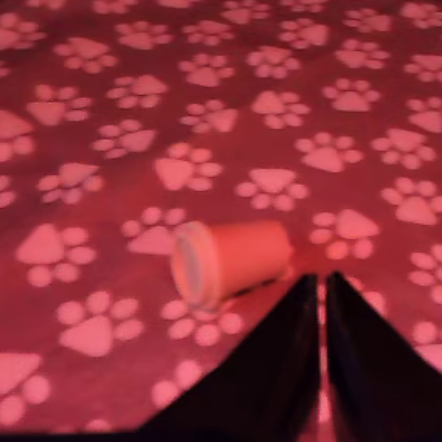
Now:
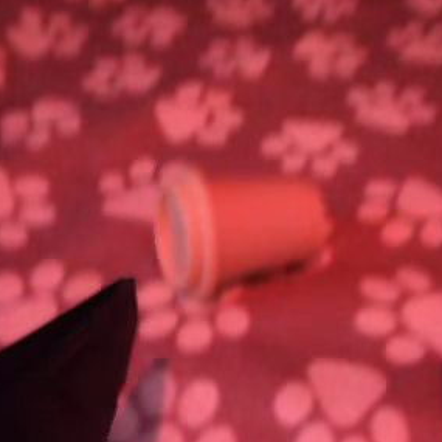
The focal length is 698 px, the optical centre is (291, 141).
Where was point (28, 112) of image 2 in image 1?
[57, 172]
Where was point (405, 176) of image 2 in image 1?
[341, 207]
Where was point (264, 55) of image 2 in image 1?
[231, 111]
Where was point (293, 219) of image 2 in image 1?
[267, 250]
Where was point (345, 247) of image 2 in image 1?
[302, 264]
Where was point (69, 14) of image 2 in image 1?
[73, 86]
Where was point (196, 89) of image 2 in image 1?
[183, 145]
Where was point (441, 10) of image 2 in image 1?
[363, 63]
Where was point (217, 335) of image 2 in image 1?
[222, 333]
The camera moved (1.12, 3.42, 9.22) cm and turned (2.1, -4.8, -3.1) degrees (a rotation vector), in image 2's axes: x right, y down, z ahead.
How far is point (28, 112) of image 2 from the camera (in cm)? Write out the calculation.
In image 1: (57, 172)
Lens distortion: small
Corrected for the turn = (57, 172) rotated by (-2.1, 4.8, 3.1) degrees = (118, 186)
Disparity in x = 118 - 28 = 90 px
Pixels from centre = 118 - 291 = -173 px
Depth = (focal length · move right - pixels from centre · move ahead) / disparity = (698 · 1.12 - (-173) · 9.22) / 90 = (781.76 - (-1595.06)) / 90 = 2376.82 / 90 = 26.4 cm
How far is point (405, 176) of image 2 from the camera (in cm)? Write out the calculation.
In image 1: (341, 207)
Lens distortion: small
Corrected for the turn = (341, 207) rotated by (-2.1, 4.8, 3.1) degrees = (396, 238)
Disparity in y = 238 - 176 = 62 px
Pixels from centre = 238 - 141 = 97 px
Depth = (focal length · move down - pixels from centre · move ahead) / disparity = (698 · 3.42 - 97 · 9.22) / 62 = (2387.16 - 894.34) / 62 = 1492.82 / 62 = 24.1 cm
